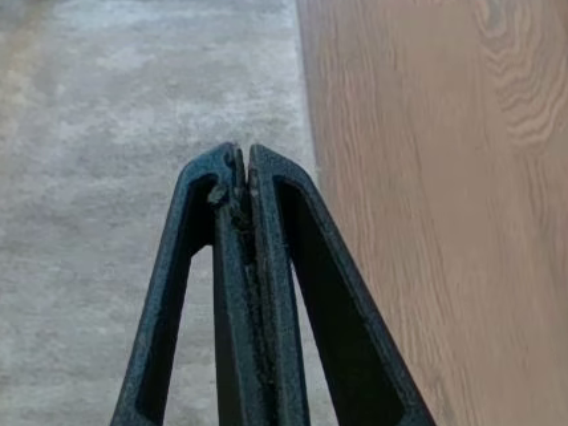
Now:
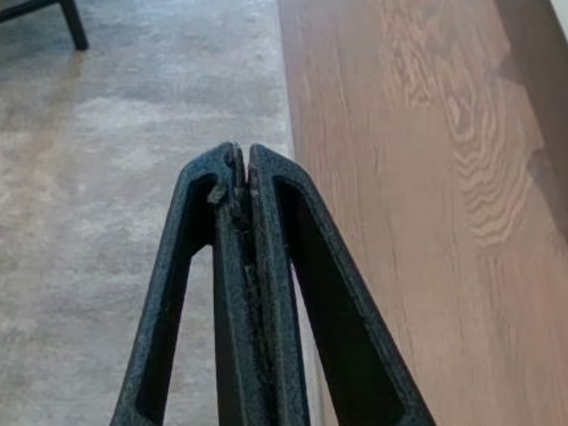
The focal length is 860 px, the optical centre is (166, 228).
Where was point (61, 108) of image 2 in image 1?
[40, 7]
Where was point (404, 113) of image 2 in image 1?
[425, 9]
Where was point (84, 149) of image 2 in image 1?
[64, 49]
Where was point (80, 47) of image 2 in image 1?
out of view
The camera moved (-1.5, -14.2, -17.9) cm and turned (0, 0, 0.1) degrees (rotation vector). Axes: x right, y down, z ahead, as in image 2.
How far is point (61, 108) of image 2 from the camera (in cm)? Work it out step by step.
Match in image 1: (40, 7)
Lens distortion: small
Without the rotation = (40, 7) rotated by (0, 0, -0.1) degrees = (40, 7)
Parallax in y = 7 − 108 = -101 px
Pixels from centre = 7 − 228 = -221 px
Depth = (focal length × move down − pixels from centre × move ahead) ÷ parallax = (860 × (-14.2) − (-221) × (-17.9)) ÷ (-101) = (-12212 − 3955.9) ÷ (-101) = -16167.9 ÷ (-101) = 160.1 cm
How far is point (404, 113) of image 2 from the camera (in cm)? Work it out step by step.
Match in image 1: (425, 9)
Lens distortion: small
Without the rotation = (425, 9) rotated by (0, 0, -0.1) degrees = (425, 9)
Parallax in y = 9 − 113 = -104 px
Pixels from centre = 9 − 228 = -219 px
Depth = (focal length × move down − pixels from centre × move ahead) ÷ parallax = (860 × (-14.2) − (-219) × (-17.9)) ÷ (-104) = (-12212 − 3920.1) ÷ (-104) = -16132.1 ÷ (-104) = 155.1 cm
